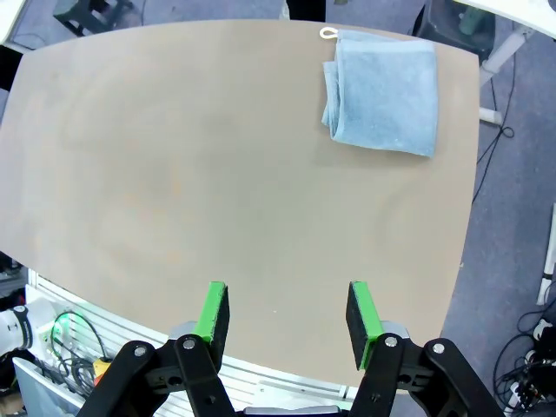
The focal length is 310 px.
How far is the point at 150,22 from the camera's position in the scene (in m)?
1.548

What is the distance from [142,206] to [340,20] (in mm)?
1360

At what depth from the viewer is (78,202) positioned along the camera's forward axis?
574mm

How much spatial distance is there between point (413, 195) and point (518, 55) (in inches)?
58.67

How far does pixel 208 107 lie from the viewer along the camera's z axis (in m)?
0.513

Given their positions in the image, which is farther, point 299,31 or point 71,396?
point 71,396

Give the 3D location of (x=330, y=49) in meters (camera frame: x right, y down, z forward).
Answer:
(0.085, -0.280, 0.473)

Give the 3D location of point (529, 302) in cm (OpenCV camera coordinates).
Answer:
(122.8, 42.7, 115.6)

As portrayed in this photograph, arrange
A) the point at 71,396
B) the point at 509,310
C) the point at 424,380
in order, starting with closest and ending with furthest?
the point at 424,380 < the point at 71,396 < the point at 509,310

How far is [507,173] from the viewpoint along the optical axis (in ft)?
3.883

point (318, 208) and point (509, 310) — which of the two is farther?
point (509, 310)

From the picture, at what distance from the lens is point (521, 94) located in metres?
1.152

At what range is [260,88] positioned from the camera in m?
0.496

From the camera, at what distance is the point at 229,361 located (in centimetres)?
65.6

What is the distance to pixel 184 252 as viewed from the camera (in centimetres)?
52.3

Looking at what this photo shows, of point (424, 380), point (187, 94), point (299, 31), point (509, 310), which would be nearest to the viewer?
point (424, 380)

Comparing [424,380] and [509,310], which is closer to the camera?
[424,380]

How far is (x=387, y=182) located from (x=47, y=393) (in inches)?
46.16

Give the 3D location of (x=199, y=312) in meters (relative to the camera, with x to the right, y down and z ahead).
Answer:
(-0.142, 0.170, 0.527)

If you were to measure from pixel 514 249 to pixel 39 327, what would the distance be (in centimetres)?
186.8

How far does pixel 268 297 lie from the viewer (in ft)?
1.621

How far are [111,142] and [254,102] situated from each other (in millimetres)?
302

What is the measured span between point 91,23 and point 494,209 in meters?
2.383
